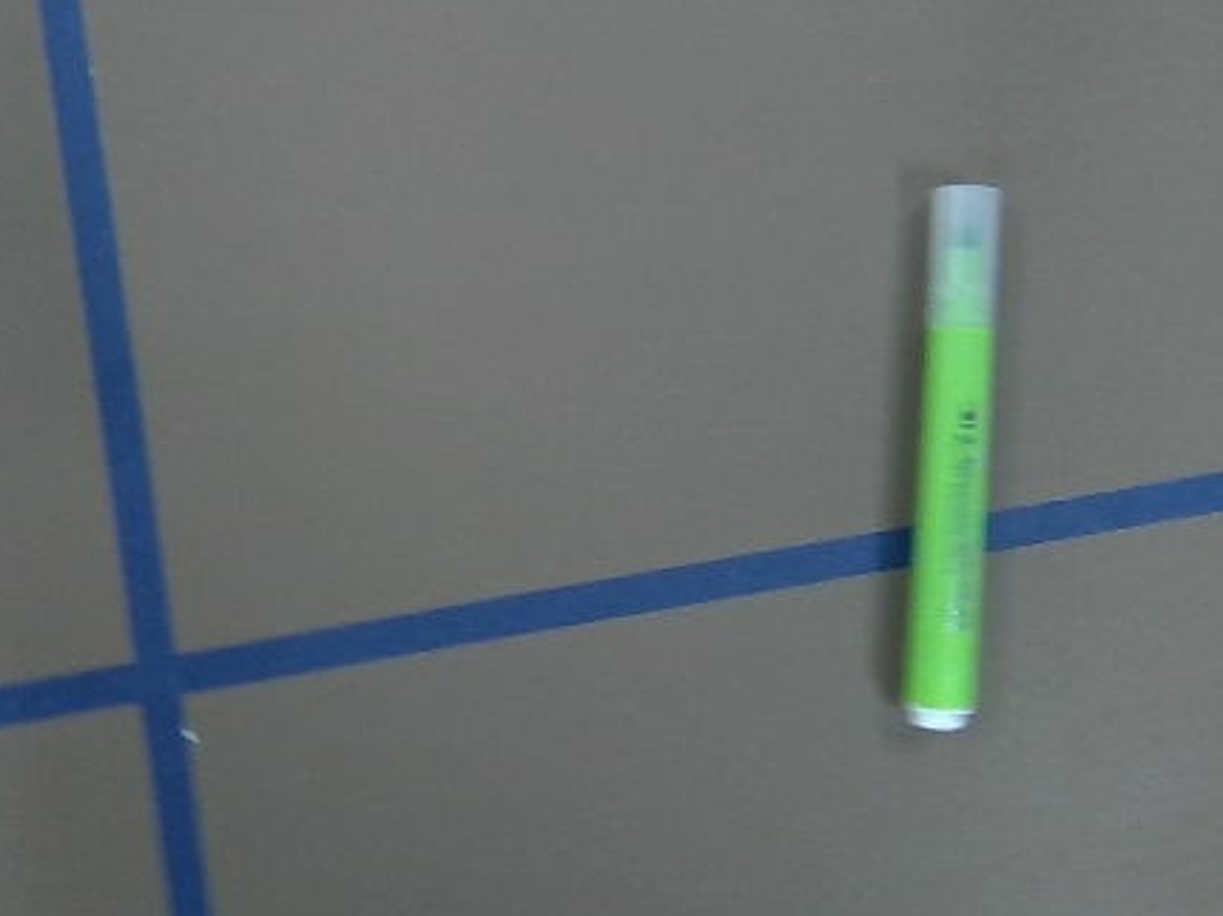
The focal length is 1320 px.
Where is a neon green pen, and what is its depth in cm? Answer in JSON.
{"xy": [965, 209], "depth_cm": 33.4}
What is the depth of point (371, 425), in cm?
32.6
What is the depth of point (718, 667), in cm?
33.0
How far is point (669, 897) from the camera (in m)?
0.328
